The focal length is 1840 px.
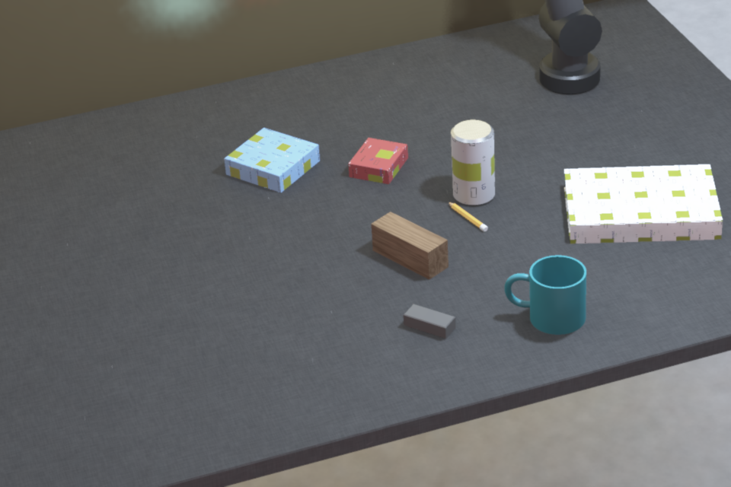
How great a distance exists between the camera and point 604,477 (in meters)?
3.52

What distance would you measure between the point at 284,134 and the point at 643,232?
2.066 feet

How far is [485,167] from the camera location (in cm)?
284.0

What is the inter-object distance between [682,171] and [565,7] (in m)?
0.38

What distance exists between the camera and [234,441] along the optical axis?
2453 millimetres

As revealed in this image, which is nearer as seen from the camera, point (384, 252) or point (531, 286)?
point (531, 286)

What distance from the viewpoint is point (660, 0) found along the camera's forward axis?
5.08 metres

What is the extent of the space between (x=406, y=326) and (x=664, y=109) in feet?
2.35

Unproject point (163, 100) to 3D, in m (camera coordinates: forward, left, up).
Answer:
(3.204, 0.351, 0.248)

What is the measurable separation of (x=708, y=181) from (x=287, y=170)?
2.167ft

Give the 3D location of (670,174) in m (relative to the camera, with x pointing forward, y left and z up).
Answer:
(2.859, -0.473, 0.107)

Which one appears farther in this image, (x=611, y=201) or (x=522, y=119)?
(x=522, y=119)

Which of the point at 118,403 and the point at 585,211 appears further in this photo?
the point at 585,211

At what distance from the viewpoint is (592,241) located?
9.115ft

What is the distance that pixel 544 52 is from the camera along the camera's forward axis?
10.713 ft

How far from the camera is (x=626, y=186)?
111.79 inches

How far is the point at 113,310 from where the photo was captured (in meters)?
2.71
